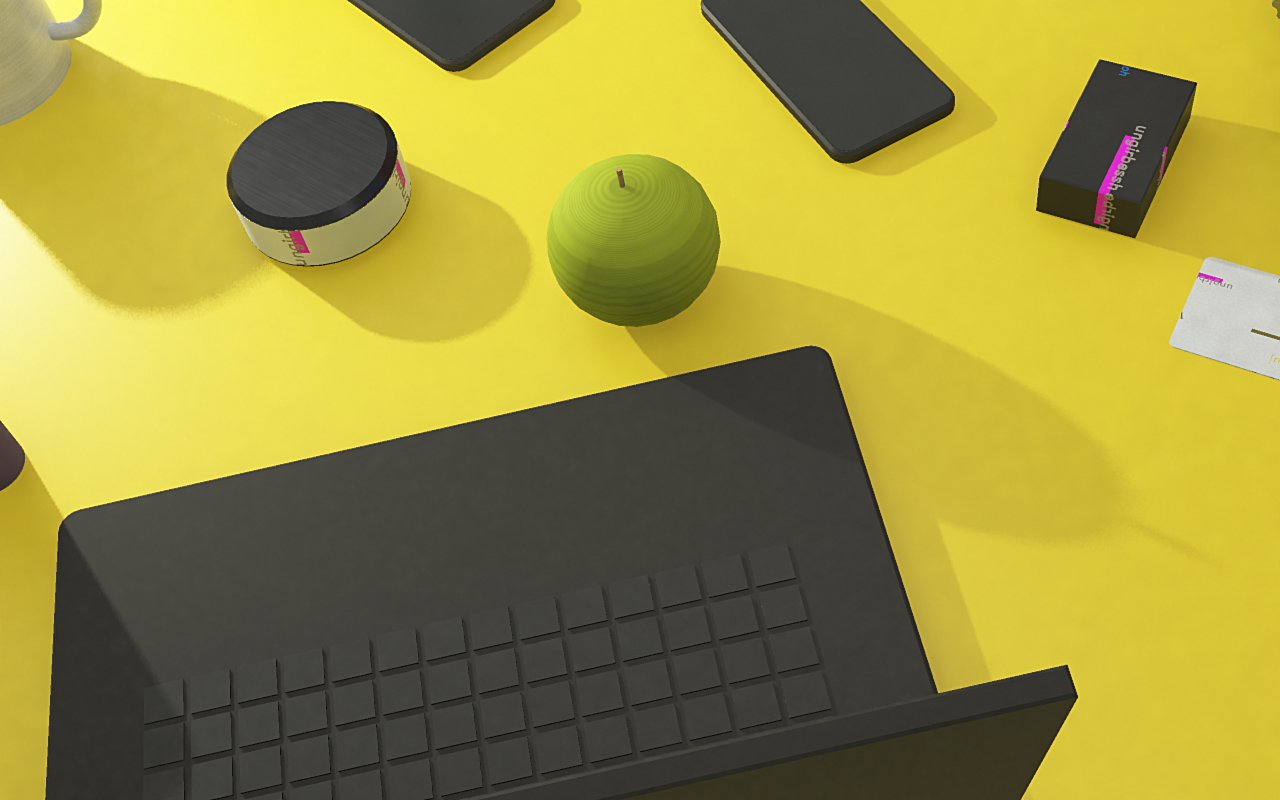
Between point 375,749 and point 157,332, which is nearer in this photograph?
point 375,749

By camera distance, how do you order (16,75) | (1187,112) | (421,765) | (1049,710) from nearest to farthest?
(1049,710) → (421,765) → (1187,112) → (16,75)

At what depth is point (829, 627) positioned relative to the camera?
0.613 m

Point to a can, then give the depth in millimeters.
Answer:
[319,183], 757 millimeters

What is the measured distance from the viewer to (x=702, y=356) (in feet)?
2.335

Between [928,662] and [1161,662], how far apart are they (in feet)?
0.287

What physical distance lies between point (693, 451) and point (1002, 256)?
0.175 metres

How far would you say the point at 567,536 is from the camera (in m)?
0.652

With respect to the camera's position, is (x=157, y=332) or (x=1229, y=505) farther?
(x=157, y=332)

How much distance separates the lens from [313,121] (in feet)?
2.569

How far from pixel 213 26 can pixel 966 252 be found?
44.4 cm

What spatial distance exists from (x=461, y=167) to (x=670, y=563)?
0.265 metres

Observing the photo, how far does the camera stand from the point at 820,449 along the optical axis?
66.1 centimetres

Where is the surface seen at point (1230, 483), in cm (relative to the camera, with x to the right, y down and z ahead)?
(23.7, 3.4, 64.0)

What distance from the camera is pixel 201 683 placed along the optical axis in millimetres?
634

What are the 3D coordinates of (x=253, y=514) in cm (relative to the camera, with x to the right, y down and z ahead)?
(-16.5, 4.9, 67.9)

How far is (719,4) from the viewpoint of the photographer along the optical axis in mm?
833

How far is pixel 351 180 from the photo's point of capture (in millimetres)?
756
